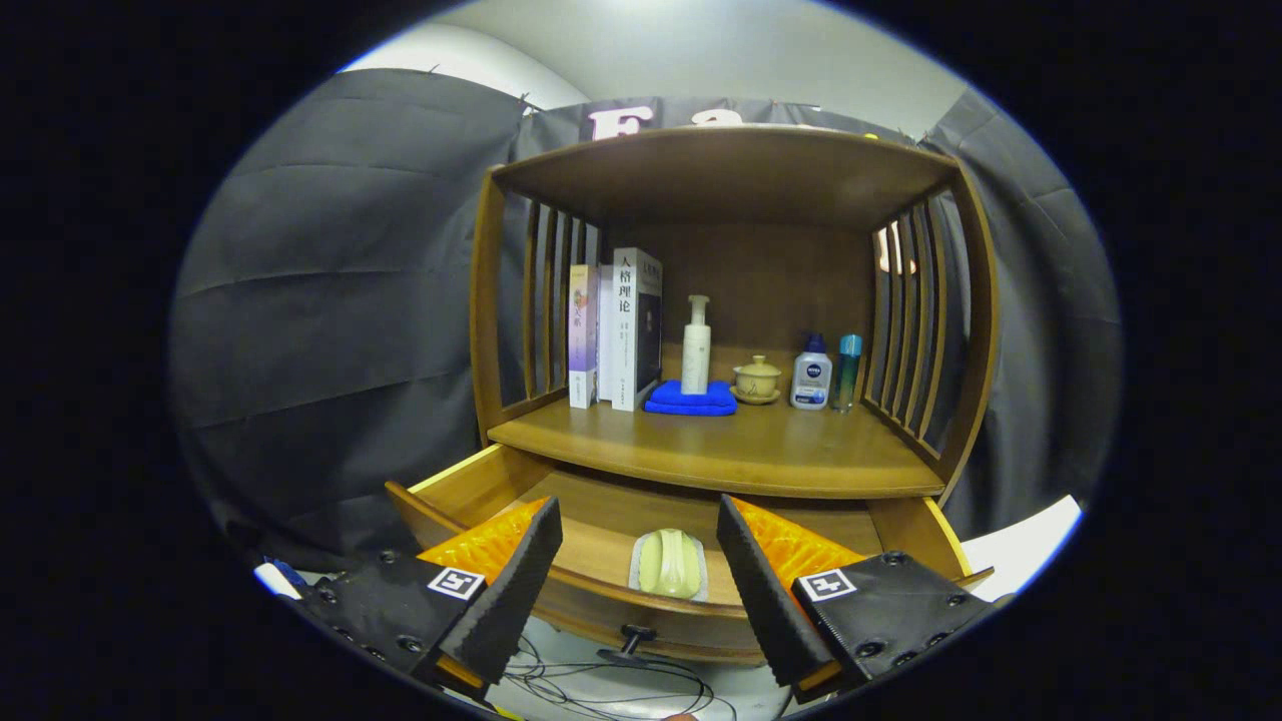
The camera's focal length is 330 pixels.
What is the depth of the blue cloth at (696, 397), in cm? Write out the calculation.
True size: about 12.0 cm
Endpoints: (651, 396), (734, 399)
Apparent size = sqrt((734 - 651)^2 + (399 - 396)^2) = 83 px
Distance from the camera = focal length * true size / apparent size = 330 * 12.0 / 83 = 47.7 cm
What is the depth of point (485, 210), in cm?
30.4
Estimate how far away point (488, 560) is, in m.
0.08
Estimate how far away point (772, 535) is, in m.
0.10
